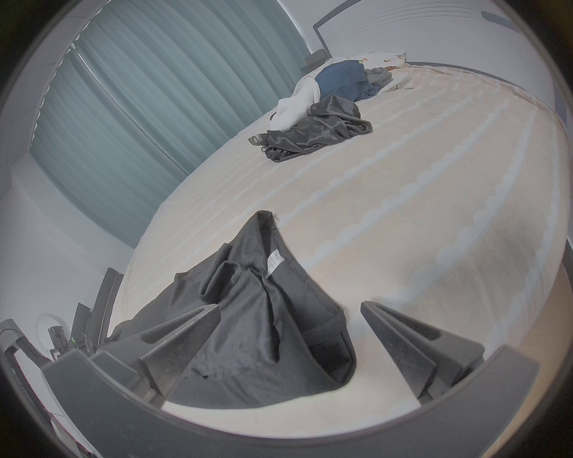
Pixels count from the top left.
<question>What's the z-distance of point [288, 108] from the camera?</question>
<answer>300 millimeters.</answer>
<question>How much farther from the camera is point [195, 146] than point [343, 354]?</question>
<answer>1194 millimeters.</answer>
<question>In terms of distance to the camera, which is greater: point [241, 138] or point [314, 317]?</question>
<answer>Point [241, 138].</answer>
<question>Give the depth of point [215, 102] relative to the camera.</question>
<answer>1072 millimeters.</answer>
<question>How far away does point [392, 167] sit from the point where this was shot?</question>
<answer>164 millimeters.</answer>
